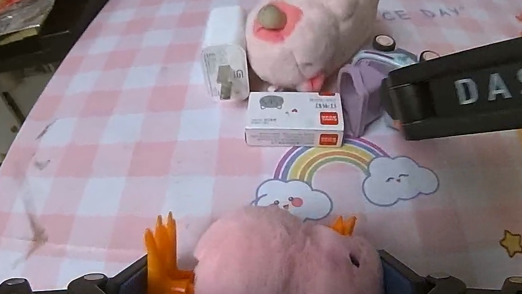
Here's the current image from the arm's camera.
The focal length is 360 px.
A hand sweeping in sideways from the right side of the frame would come level with which one first, the pink plush toy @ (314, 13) or the white charger? Answer in JSON.
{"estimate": "the pink plush toy"}
If the photo were rotated 90 degrees counterclockwise, would the pink plush toy appear below or above the white charger? Answer in JSON.
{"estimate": "above"}
Would the pink plush toy have a bigger row number than the white charger in an image array where row 0 is the top? Answer in JSON.
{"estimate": "no"}
